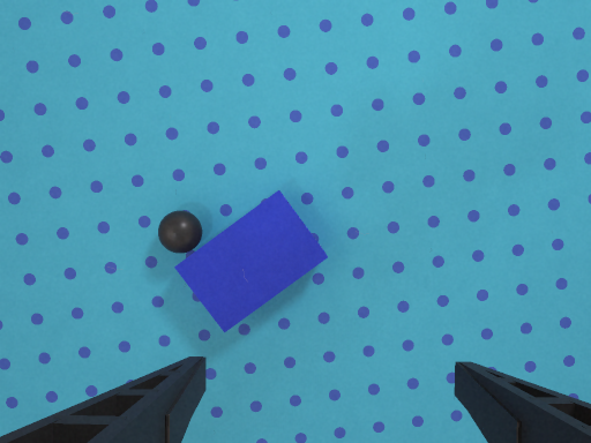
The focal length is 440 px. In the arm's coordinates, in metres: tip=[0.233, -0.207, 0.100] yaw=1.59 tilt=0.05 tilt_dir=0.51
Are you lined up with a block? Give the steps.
Block: at (252, 261)
Going straight down, the gripper lands at: (306, 270)
Gap right in the picture ≈ -0.035 m
Gap up in the picture ≈ 0.010 m
Picture right, in the arm's axes = (cos(yaw), sin(yaw)) = (cos(1.59), sin(1.59)) = (-0.019, 1.000)
Picture up, in the arm's axes = (-sin(yaw), cos(yaw)) = (-1.000, -0.019)
Move = gap right × picture right + gap up × picture up = -0.035 × (-0.019, 1.000) + 0.010 × (-1.000, -0.019) = (-0.009, -0.035) m
Goal = tip + move = (0.233, -0.207) + (-0.009, -0.035) = (0.224, -0.242) m
Distance to move = √((-0.009)² + (-0.035)²) = 0.036 m
Lined up (within 0.02 m)? 0.036 ≥ 0.02, so no
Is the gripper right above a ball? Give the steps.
Ball: at (180, 232)
Going straight down, the gripper lands at: (306, 270)
Gap right in the picture ≈ -0.079 m
Gap up in the picture ≈ 0.027 m
Picture right, in the arm's axes = (cos(yaw), sin(yaw)) = (cos(1.59), sin(1.59)) = (-0.019, 1.000)
Picture up, in the arm's axes = (-sin(yaw), cos(yaw)) = (-1.000, -0.019)
Move = gap right × picture right + gap up × picture up = -0.079 × (-0.019, 1.000) + 0.027 × (-1.000, -0.019) = (-0.025, -0.080) m
Goal = tip + move = (0.233, -0.207) + (-0.025, -0.080) = (0.208, -0.287) m
Distance to move = √((-0.025)² + (-0.080)²) = 0.084 m
Lined up (within 0.02 m)? 0.084 ≥ 0.02, so no
